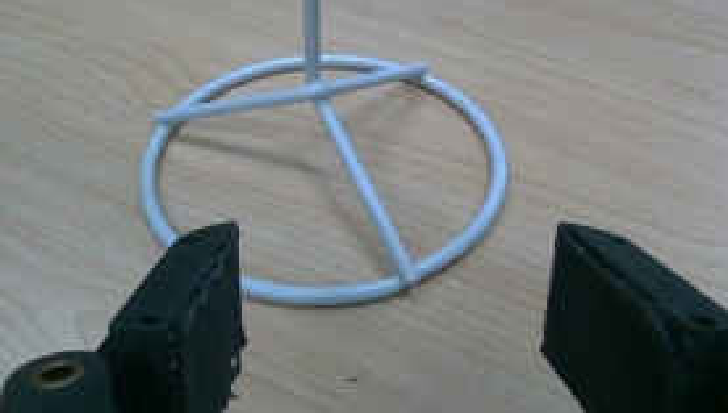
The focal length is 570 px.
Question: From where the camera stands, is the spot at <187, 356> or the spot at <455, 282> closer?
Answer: The spot at <187, 356>, it seems.

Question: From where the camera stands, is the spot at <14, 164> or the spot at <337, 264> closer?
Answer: The spot at <337, 264>, it seems.

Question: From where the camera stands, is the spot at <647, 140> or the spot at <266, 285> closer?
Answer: The spot at <266, 285>, it seems.

